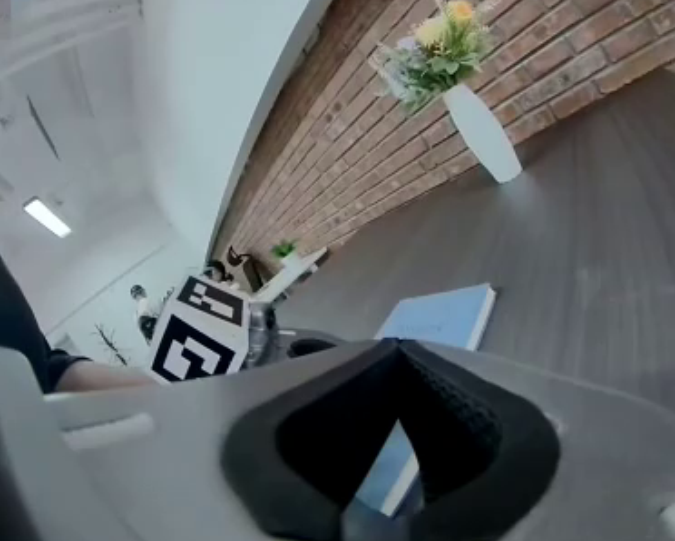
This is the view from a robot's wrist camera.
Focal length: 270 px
(1) Give me the range from the camera to the surface at [211, 100]. I need it in cm. Leave out the unit.
Solution: 117.6
(2) What's the distance between the surface at [617, 127] and the surface at [398, 249] (cm)? Leave out the unit.
Solution: 48.3
(3) How far is the surface at [332, 68] from where the picture was taken (cm)? Leave out the unit.
Solution: 76.5
